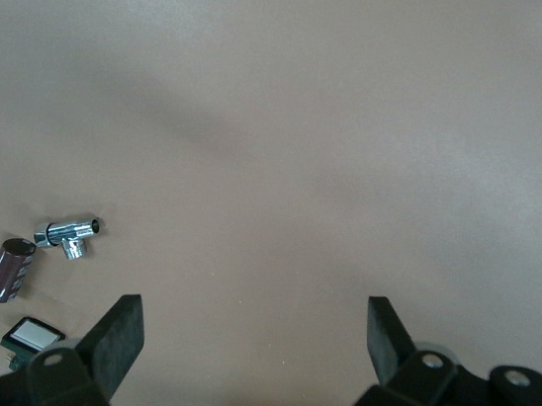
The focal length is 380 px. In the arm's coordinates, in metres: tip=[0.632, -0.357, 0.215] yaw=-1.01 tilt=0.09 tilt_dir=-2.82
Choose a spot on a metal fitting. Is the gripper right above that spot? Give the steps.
Metal fitting: pixel (70, 233)
Going straight down, the gripper lands at: (273, 197)
Gap right in the picture: about -0.200 m
Gap up in the picture: about -0.028 m
Picture right, in the arm's axes = (cos(yaw), sin(yaw)) = (cos(-1.01), sin(-1.01)) = (0.532, -0.847)
Picture up, in the arm's axes = (-sin(yaw), cos(yaw)) = (0.847, 0.532)
Move = gap right * picture right + gap up * picture up = -0.200 * (0.532, -0.847) + (-0.028) * (0.847, 0.532) = (-0.130, 0.155) m
Goal = tip + move = (0.632, -0.357) + (-0.130, 0.155) = (0.502, -0.202) m
Length of the move = sqrt((-0.130)^2 + 0.155^2) = 0.202 m
Lined up (within 0.02 m)? 0.202 >= 0.02, so no
